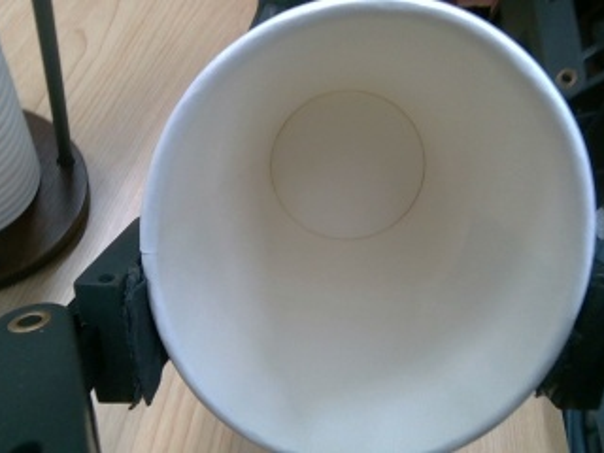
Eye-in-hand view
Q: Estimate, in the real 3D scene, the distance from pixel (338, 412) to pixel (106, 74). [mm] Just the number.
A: 265
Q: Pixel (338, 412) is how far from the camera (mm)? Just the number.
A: 72
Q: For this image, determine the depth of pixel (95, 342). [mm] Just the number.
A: 59
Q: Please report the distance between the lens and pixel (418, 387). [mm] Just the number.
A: 73
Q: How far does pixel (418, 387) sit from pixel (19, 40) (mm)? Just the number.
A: 307
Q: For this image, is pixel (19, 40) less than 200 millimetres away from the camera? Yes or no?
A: No
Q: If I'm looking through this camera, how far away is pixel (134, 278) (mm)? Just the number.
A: 61
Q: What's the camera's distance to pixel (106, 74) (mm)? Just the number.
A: 260
